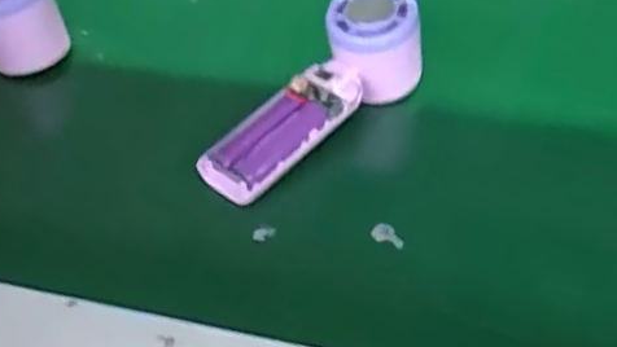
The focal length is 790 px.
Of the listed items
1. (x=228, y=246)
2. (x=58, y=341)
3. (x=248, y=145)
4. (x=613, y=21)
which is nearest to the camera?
(x=58, y=341)

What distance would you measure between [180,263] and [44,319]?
0.158 metres

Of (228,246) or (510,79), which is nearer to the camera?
(228,246)

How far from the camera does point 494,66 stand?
670 mm

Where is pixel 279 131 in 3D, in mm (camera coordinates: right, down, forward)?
(-17, -24, 455)

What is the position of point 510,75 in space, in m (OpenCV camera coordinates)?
(0.170, -0.083, 0.669)

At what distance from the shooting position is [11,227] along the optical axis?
0.530 meters

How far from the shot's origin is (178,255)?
0.548 metres

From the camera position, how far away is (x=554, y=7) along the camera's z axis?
652 millimetres

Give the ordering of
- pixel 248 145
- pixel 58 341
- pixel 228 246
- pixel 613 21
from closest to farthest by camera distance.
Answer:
pixel 58 341 → pixel 248 145 → pixel 228 246 → pixel 613 21

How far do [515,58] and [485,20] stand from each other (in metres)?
0.041

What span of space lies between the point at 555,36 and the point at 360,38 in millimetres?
253

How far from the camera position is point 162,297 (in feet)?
1.772

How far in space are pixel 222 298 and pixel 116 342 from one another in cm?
15.4

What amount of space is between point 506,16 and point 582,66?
7.5 cm

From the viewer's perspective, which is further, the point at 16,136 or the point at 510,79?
the point at 510,79

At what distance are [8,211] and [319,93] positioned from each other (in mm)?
229

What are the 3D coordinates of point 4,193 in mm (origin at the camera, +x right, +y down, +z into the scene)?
(-207, 14, 539)

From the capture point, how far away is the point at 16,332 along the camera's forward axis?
0.392m

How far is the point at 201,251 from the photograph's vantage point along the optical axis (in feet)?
1.786

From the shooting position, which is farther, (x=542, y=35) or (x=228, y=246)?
(x=542, y=35)

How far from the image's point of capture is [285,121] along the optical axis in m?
0.460

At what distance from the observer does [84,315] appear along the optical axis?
0.393 metres
